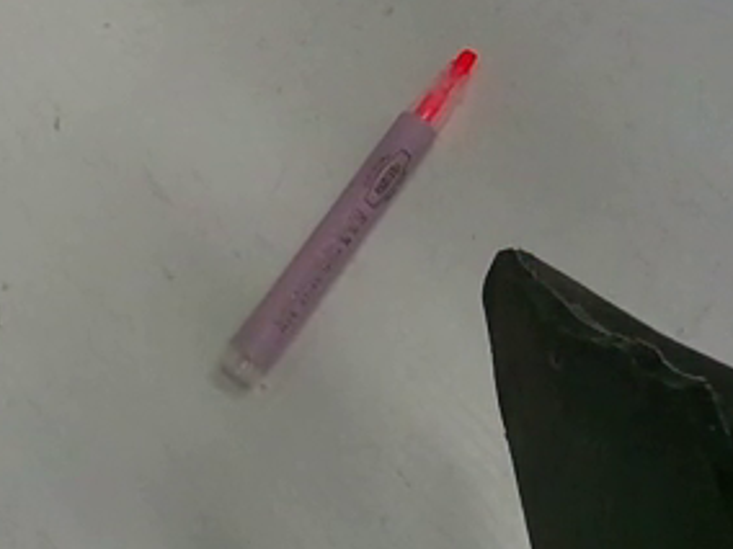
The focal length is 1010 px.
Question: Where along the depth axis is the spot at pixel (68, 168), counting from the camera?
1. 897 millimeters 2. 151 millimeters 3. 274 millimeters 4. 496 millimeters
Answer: 3. 274 millimeters

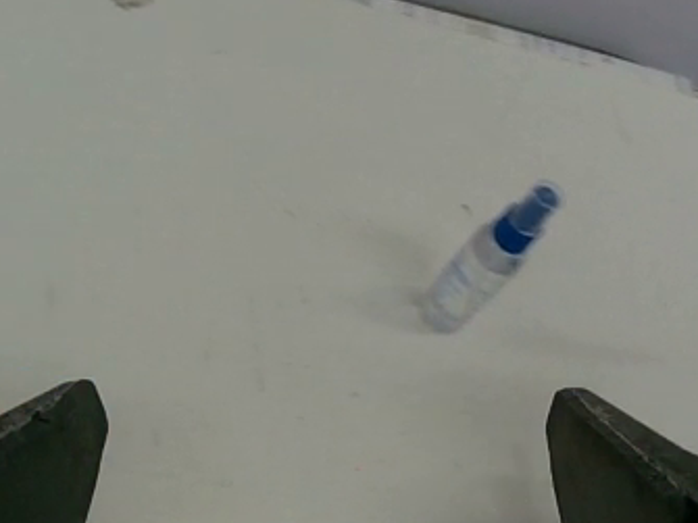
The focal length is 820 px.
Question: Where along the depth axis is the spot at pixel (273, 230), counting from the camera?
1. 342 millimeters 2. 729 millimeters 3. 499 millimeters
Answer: 3. 499 millimeters

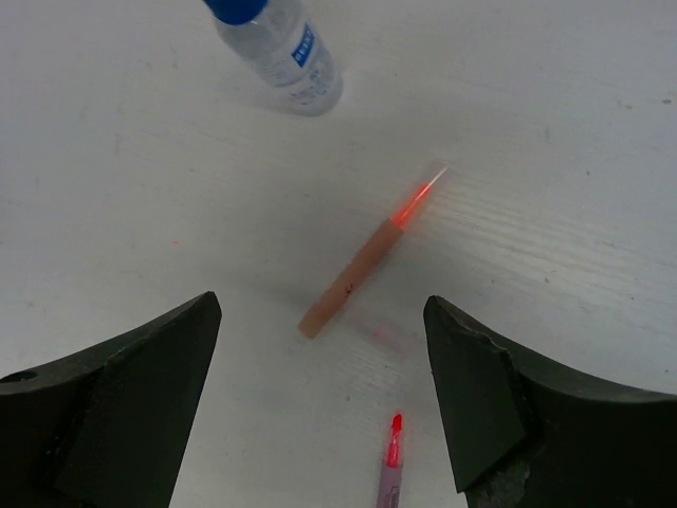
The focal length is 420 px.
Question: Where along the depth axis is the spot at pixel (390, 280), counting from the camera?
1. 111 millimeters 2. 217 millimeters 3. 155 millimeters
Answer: 2. 217 millimeters

